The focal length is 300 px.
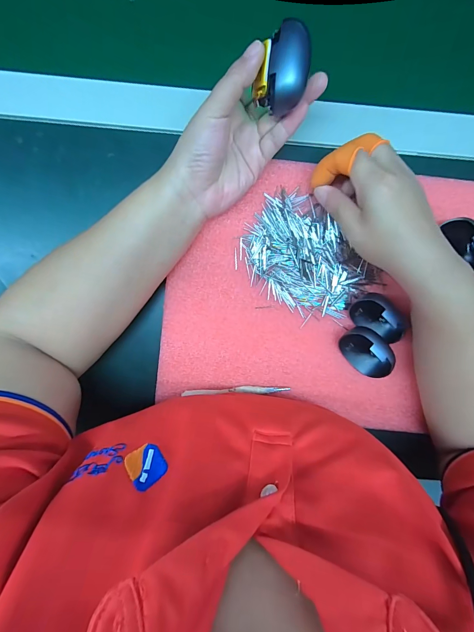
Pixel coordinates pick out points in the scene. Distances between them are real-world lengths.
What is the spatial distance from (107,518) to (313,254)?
264 mm

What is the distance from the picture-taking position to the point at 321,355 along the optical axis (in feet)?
1.048

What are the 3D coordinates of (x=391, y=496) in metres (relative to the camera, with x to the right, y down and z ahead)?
(0.097, 0.114, 0.192)

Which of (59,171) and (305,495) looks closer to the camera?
(305,495)

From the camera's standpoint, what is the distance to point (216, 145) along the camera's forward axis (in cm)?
24.3

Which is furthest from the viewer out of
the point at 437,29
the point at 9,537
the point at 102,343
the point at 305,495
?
the point at 437,29

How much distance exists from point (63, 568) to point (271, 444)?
0.136 m

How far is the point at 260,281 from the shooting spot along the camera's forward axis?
1.011ft

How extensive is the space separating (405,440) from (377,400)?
0.192 feet

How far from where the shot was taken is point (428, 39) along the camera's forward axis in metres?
1.145

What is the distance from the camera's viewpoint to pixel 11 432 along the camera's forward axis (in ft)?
0.623

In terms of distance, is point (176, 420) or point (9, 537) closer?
point (9, 537)

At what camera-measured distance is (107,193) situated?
311 millimetres

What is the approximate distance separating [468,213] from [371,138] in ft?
0.442

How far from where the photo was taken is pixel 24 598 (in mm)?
124

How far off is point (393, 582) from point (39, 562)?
6.79 inches

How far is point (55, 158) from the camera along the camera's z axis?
0.304 metres

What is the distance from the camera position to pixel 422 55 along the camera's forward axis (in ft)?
3.883

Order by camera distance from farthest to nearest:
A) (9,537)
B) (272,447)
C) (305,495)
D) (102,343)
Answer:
1. (102,343)
2. (272,447)
3. (305,495)
4. (9,537)

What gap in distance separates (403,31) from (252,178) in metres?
1.457

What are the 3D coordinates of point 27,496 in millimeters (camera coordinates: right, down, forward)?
(-109, 94, 158)

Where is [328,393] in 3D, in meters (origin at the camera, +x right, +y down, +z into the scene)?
(0.097, 0.082, 0.324)

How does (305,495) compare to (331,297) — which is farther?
(331,297)
